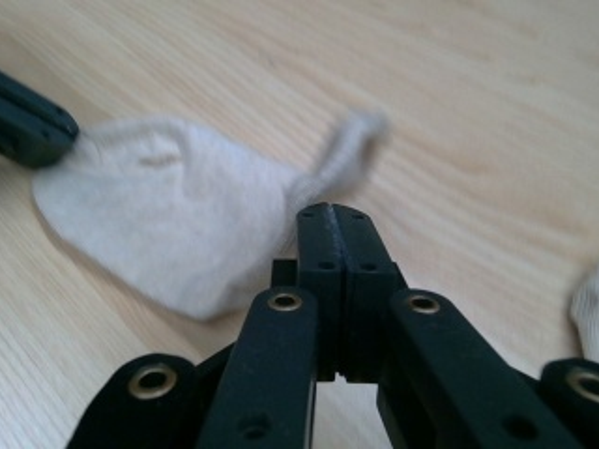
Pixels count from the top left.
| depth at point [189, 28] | 10in. |
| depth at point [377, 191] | 8in. |
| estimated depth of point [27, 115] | 6in. |
